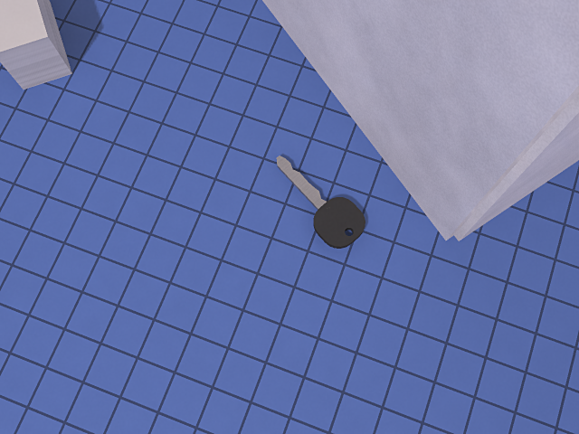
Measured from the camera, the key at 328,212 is 30 cm away.
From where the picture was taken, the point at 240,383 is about 28 cm away.
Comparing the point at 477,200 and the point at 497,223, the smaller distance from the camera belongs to the point at 477,200.
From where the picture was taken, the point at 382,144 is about 30 cm away.
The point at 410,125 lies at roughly 26 cm from the camera.
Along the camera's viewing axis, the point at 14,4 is 30 cm out.
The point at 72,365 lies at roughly 28 cm from the camera.
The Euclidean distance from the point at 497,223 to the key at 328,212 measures 8 cm.
